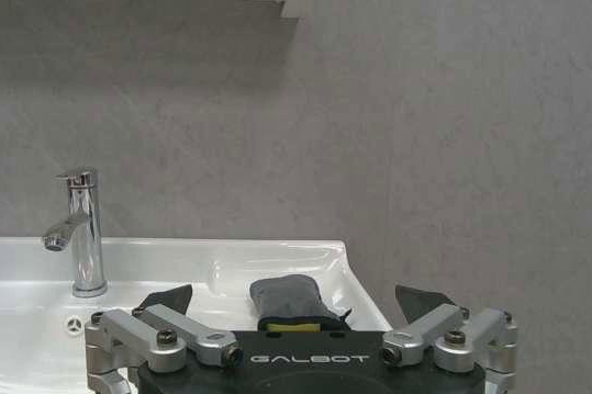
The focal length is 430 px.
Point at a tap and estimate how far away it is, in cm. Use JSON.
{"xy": [79, 229], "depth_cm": 61.7}
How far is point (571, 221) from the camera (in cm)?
76.1
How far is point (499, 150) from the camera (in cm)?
73.3
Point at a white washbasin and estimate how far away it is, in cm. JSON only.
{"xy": [7, 367], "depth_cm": 58.9}
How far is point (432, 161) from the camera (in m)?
0.729
